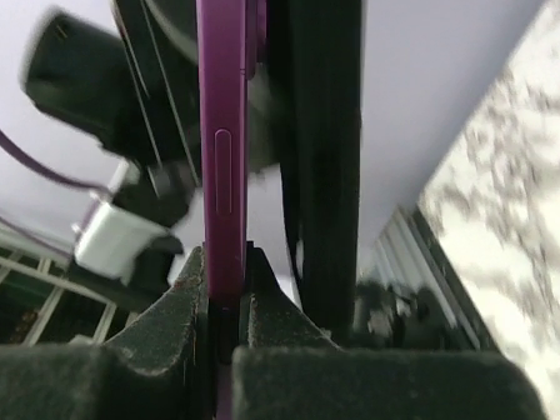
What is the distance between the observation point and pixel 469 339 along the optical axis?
572mm

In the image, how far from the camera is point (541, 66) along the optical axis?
618mm

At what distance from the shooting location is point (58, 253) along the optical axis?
0.825 metres

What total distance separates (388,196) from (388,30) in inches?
10.68

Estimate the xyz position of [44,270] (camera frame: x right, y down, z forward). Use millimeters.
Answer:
(-1289, 331, 2619)

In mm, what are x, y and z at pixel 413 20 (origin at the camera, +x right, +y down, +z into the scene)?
(187, -267, 689)

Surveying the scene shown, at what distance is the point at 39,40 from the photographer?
0.266 meters

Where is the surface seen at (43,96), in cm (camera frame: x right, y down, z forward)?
(-14.0, -6.7, 27.8)

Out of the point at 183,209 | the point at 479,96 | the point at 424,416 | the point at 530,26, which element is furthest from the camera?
the point at 479,96

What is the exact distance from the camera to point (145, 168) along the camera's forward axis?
0.325 meters

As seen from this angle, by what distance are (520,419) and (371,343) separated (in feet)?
1.750

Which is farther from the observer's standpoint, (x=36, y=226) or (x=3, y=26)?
(x=36, y=226)

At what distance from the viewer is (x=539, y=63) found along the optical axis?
624mm

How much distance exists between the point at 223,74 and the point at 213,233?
3.2 cm

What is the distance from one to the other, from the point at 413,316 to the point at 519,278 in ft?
0.441

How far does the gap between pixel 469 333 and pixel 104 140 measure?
0.462 m

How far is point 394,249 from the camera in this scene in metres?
0.816

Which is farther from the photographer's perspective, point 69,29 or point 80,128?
point 80,128

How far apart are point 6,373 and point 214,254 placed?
0.067 meters

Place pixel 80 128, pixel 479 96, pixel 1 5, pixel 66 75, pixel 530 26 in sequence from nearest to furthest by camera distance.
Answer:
pixel 66 75 < pixel 80 128 < pixel 1 5 < pixel 530 26 < pixel 479 96

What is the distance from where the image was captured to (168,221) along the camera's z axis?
364 millimetres

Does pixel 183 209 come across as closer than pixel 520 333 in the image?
Yes

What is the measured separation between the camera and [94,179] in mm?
786
